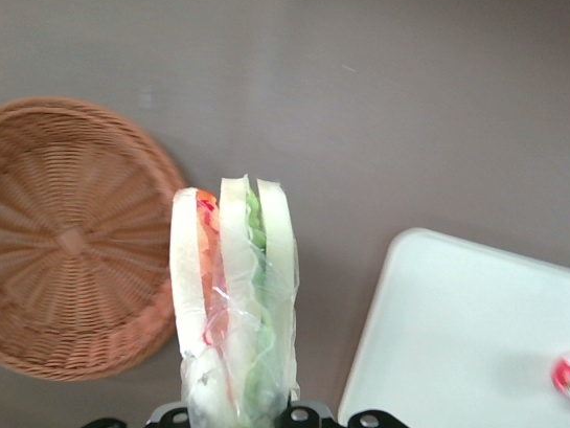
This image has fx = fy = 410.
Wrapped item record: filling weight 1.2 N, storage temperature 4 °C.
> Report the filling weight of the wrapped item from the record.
1.2 N
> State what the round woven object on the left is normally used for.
It is normally used for holding or carrying things such as bread or fruit.
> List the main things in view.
Wicker basket, wrapped sandwich, white tray or board, small red-and-white object, gripper parts
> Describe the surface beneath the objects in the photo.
It is a plain, smooth grey surface.
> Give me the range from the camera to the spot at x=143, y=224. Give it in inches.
17.5 inches
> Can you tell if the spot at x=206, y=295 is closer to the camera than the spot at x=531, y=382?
yep
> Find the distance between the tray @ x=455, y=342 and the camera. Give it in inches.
18.5 inches
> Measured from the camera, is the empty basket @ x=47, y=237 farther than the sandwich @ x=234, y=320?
yep
